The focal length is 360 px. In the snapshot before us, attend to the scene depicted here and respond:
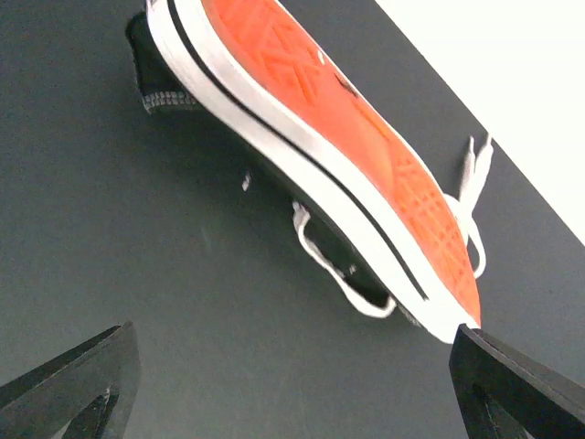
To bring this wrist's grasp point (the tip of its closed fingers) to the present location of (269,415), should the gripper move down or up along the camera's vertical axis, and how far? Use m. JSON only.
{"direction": "down", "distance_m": 0.067}

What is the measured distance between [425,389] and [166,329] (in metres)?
0.18

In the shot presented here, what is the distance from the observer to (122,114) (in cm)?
16.2

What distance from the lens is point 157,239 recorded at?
0.17m

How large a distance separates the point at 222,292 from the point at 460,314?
0.12 meters

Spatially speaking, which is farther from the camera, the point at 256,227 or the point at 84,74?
the point at 256,227

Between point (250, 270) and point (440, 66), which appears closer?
point (250, 270)

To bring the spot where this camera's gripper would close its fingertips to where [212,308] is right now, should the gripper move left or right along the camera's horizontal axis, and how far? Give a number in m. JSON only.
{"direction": "left", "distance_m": 0.040}

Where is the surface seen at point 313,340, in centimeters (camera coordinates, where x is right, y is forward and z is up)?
(1.1, 20.2, -6.7)

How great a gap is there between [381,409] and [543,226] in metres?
0.27

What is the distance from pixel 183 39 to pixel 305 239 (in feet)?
0.38

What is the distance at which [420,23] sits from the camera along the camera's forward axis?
0.27m

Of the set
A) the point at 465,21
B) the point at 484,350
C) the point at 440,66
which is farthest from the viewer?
the point at 440,66

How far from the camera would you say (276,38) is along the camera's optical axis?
0.451ft

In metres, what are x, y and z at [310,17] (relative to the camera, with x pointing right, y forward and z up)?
(0.011, 0.227, 0.131)

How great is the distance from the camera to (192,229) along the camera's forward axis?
0.17 metres

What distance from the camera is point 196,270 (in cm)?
17.2

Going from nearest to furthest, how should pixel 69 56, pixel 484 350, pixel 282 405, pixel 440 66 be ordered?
pixel 484 350, pixel 69 56, pixel 282 405, pixel 440 66

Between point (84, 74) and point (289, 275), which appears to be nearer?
point (84, 74)

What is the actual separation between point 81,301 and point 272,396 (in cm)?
10.4

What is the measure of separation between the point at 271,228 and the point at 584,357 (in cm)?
39.2

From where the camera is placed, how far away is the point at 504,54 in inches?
10.56

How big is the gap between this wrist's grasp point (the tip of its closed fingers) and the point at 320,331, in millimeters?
115

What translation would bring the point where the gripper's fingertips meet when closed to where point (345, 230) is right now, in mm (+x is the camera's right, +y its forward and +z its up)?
(22, 59, 30)

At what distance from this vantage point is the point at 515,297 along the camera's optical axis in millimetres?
317

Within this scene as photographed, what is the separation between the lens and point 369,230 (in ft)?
0.51

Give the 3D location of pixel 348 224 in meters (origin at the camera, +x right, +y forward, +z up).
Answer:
(0.024, 0.154, -0.001)
